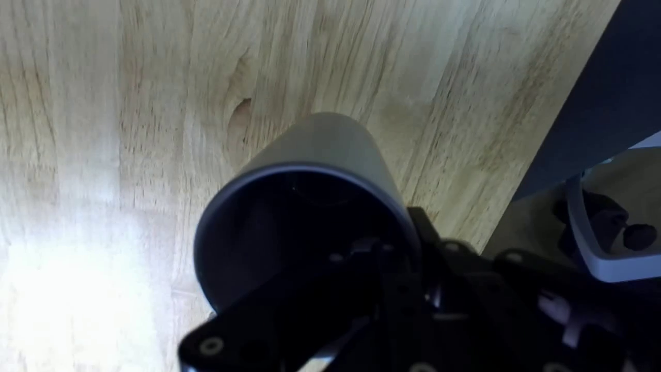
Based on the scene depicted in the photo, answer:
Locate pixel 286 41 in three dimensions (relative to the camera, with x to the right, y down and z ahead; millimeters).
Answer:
(-36, -116, 299)

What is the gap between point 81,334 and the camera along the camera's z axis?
16.39 inches

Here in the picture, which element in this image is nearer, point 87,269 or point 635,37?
point 87,269

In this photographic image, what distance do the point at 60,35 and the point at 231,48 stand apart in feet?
0.408

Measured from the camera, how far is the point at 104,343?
427 millimetres

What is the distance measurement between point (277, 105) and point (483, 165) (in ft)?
0.686

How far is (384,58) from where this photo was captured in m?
0.315

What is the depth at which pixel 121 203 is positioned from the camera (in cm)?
35.0

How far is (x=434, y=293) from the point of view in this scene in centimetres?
13.4

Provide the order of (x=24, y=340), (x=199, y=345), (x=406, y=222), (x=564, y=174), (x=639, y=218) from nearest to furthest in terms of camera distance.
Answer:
(x=199, y=345) → (x=406, y=222) → (x=24, y=340) → (x=564, y=174) → (x=639, y=218)

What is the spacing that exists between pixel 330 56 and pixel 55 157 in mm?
250

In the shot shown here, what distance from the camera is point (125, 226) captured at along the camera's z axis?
36.1 centimetres

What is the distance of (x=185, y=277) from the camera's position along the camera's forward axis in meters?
0.397

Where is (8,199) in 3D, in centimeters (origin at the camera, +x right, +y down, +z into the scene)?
(-28.9, 1.0, 33.8)

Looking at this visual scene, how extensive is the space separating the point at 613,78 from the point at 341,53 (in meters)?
0.517

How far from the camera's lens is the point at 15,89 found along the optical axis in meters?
0.298

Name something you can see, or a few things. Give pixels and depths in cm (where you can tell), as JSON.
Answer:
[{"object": "mug", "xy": [335, 142]}, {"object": "table", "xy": [129, 104], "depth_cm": 31.0}]

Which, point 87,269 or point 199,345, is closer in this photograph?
point 199,345
